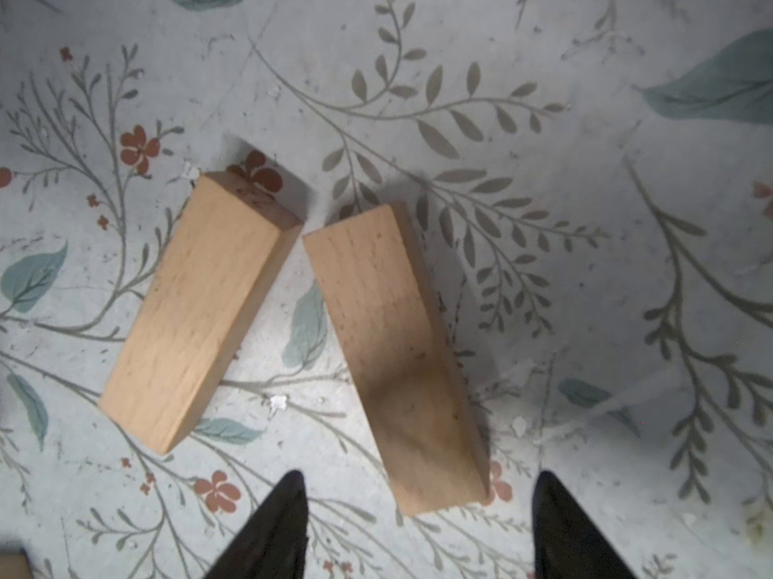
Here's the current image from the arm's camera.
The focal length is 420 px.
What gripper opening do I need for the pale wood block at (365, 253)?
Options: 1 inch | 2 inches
1 inch

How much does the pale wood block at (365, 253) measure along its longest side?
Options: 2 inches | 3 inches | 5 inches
3 inches

